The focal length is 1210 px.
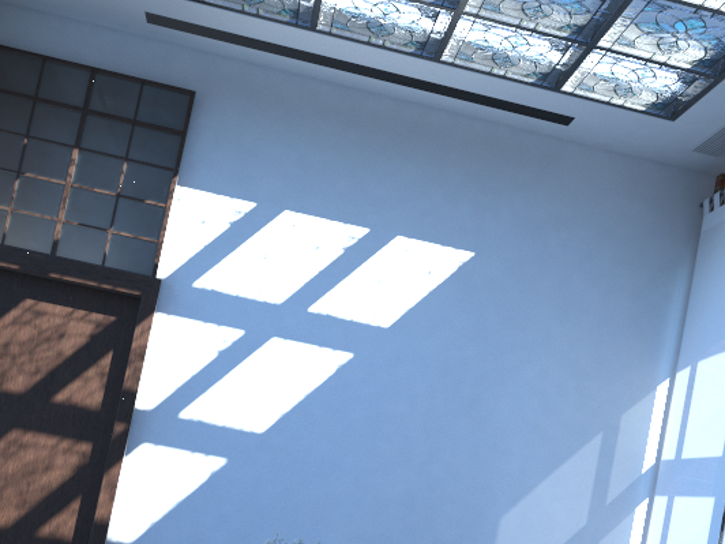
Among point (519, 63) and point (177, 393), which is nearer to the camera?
point (519, 63)

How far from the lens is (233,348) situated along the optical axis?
803 cm

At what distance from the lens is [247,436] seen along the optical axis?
7.93 meters

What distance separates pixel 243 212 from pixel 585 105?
7.67 ft

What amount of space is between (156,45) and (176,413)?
2444 mm

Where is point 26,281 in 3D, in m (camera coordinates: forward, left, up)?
(8.02, 2.18, -0.07)

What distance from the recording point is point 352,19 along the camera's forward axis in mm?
7328

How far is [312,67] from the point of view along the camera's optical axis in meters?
8.19

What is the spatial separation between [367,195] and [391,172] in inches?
9.2

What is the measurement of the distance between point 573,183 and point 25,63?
12.2ft

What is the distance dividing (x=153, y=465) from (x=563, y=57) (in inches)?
142

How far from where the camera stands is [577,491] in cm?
809

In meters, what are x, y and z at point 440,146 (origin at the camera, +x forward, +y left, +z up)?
(8.41, -0.54, 0.85)

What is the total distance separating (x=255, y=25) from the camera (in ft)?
25.2

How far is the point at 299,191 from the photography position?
8253 millimetres

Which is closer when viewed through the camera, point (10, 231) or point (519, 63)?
point (519, 63)

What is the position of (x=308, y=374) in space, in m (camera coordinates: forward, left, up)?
(8.04, 0.36, -0.68)

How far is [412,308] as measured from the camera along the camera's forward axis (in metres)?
8.19

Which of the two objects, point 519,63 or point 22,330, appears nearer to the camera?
point 519,63

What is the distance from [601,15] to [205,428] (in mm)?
3579

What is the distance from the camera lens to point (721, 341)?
7.51 meters
